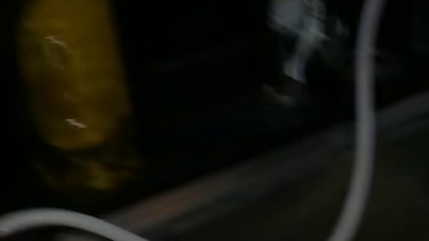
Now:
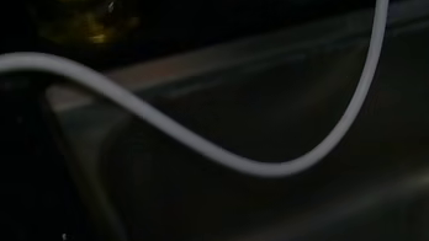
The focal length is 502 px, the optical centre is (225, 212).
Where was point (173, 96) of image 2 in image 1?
[178, 230]
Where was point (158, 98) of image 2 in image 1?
[162, 234]
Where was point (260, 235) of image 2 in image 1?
out of view
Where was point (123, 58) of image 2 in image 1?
[127, 199]
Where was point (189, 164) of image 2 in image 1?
out of view
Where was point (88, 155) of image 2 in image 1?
out of view
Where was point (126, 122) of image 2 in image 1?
out of view
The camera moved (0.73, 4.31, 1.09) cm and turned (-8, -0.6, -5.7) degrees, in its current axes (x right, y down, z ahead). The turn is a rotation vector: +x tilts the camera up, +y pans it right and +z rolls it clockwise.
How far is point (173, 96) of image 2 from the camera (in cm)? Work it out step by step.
Same point in image 1: (178, 230)
Lens distortion: small
Without the rotation = (178, 230) rotated by (8, 0.6, 5.7) degrees = (185, 155)
Disparity in y = 155 − 96 = 59 px
Pixels from centre = 155 − 212 = -57 px
Depth = (focal length × move down − pixels from centre × move ahead) / disparity = (502 × 4.31 − (-57) × 1.09) / 59 = (2163.62 − (-62.13)) / 59 = 2225.75 / 59 = 37.7 cm
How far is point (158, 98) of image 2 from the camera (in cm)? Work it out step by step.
Same point in image 1: (162, 234)
Lens distortion: small
Without the rotation = (162, 234) rotated by (8, 0.6, 5.7) degrees = (169, 158)
Disparity in y = 158 − 98 = 60 px
Pixels from centre = 158 − 212 = -54 px
Depth = (focal length × move down − pixels from centre × move ahead) / disparity = (502 × 4.31 − (-54) × 1.09) / 60 = (2163.62 − (-58.86)) / 60 = 2222.48 / 60 = 37.0 cm
